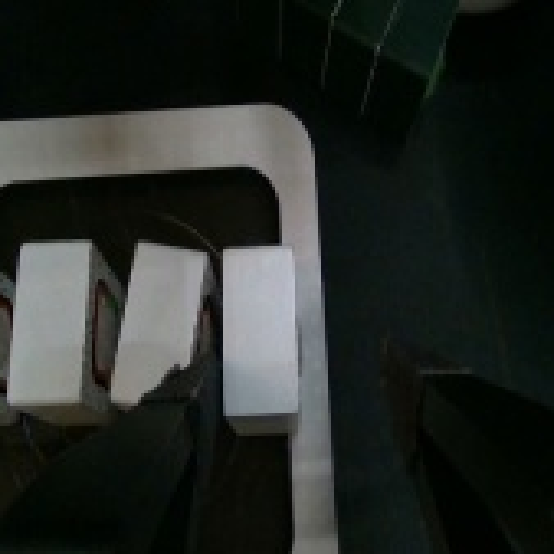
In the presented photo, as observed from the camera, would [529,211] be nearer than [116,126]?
No

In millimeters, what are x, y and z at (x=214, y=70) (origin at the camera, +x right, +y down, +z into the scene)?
(-28, -70, 237)

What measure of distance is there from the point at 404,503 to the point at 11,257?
0.163 metres

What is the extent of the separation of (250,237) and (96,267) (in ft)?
0.194

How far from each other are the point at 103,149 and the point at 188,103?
51 millimetres

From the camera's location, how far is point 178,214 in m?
0.194

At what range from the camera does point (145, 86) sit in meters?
0.236

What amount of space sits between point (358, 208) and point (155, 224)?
8.4cm

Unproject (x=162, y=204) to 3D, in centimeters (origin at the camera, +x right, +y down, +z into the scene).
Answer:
(-4.3, -2.0, 19.5)

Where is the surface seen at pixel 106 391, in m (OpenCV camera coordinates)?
(-0.052, 0.026, 0.154)

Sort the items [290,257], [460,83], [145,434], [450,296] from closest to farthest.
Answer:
[145,434] → [290,257] → [450,296] → [460,83]

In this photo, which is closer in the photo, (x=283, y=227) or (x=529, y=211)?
(x=283, y=227)

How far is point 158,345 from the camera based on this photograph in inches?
5.53

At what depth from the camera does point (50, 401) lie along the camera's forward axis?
0.449 feet

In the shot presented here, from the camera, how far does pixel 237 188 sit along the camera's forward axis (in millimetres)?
195

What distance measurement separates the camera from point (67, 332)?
141 mm

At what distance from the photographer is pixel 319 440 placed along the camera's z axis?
0.166 m

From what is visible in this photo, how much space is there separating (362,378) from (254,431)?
0.061m

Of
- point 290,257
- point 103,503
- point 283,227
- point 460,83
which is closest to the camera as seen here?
point 103,503

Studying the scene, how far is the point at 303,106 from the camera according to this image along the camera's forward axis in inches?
9.15

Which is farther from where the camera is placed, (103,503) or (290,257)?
(290,257)

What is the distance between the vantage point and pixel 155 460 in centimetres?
9.2

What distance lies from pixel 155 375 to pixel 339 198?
0.111 meters
